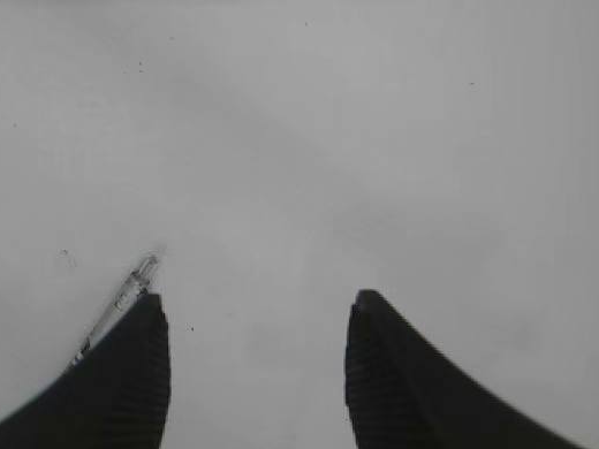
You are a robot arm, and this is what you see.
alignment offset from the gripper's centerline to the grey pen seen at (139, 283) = left: 2.3 inches, down: 3.8 inches
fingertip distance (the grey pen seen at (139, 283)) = 7.6 inches
